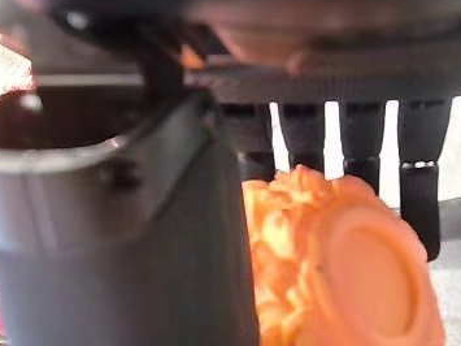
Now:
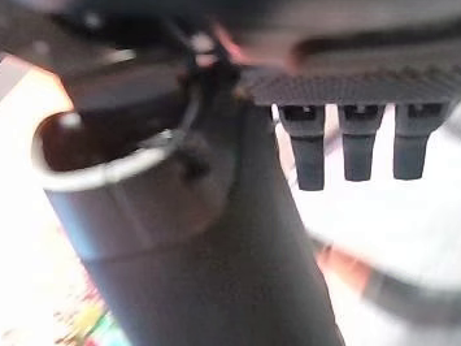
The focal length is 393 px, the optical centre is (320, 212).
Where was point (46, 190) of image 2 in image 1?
moved
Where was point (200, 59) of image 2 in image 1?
moved
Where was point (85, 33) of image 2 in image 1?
on the gripper
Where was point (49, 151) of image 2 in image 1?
on the gripper
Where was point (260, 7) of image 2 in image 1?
on the gripper
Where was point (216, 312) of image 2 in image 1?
on the gripper
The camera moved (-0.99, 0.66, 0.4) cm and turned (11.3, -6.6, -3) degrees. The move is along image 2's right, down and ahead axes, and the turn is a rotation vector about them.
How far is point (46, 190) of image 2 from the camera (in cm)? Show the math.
Same point in image 1: it moved, so can't triangulate
Depth ≈ 4.9 cm
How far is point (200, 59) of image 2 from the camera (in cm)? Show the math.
Same point in image 1: it moved, so can't triangulate
Depth ≈ 5.3 cm
